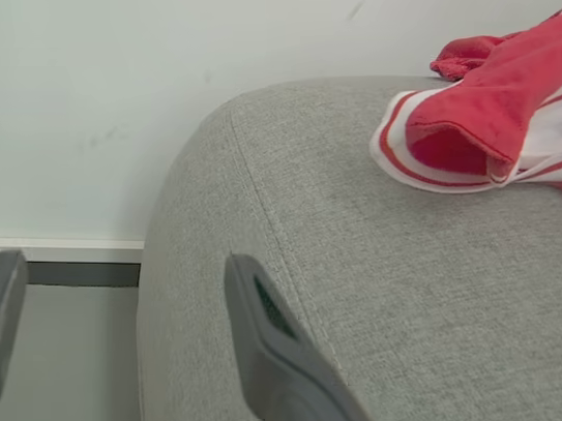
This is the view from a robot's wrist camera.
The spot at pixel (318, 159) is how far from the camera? around 10.6 inches
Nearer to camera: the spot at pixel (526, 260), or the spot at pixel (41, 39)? the spot at pixel (526, 260)
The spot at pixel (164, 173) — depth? around 21.0 inches
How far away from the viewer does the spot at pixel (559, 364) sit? around 7.0 inches
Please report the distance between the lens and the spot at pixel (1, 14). around 15.4 inches
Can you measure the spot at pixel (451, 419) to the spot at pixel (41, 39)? around 16.5 inches
